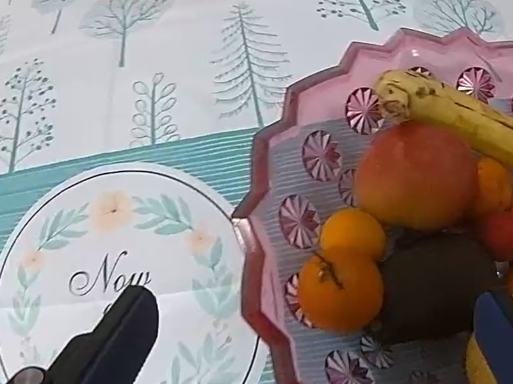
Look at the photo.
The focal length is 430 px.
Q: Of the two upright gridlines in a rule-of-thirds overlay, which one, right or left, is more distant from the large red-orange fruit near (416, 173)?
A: Left.
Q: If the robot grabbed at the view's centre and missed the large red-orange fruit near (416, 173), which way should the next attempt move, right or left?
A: Right.
